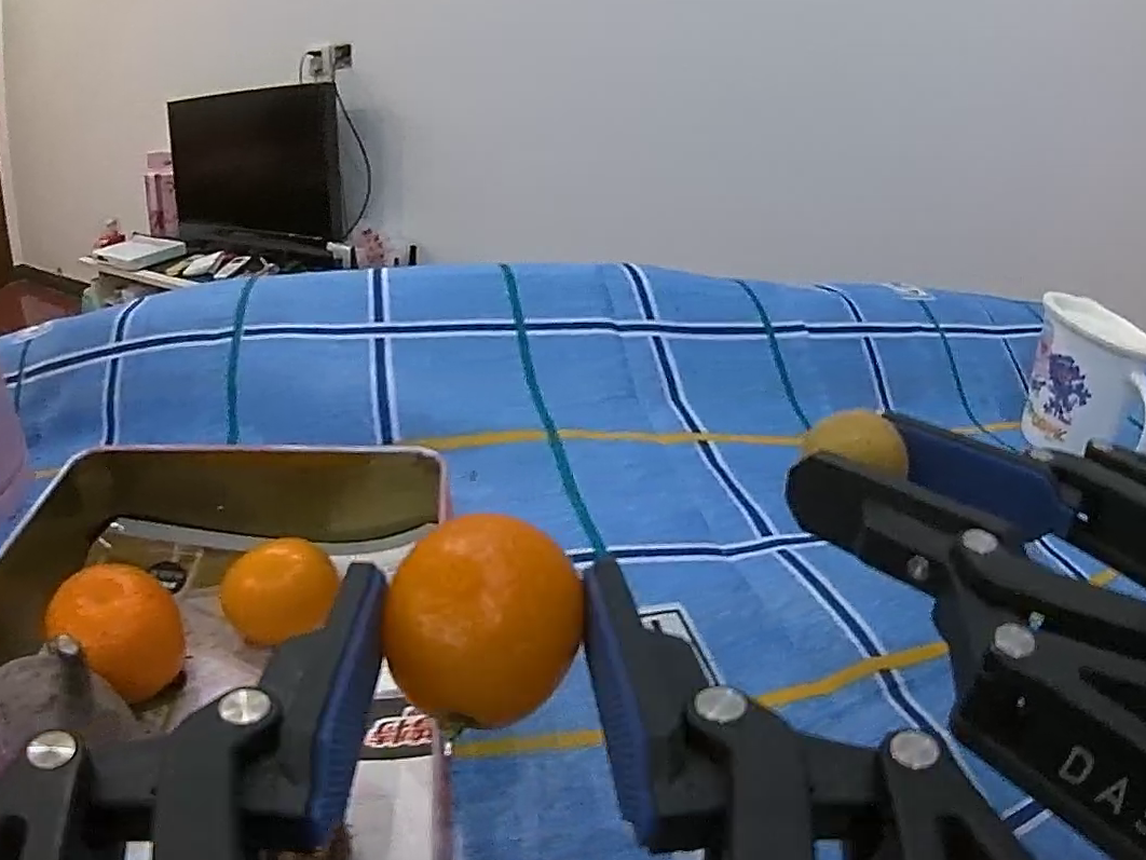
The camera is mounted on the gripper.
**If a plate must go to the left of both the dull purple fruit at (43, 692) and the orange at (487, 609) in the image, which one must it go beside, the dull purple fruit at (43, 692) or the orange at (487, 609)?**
the dull purple fruit

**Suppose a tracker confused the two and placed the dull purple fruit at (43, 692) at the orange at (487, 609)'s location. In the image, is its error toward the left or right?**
right

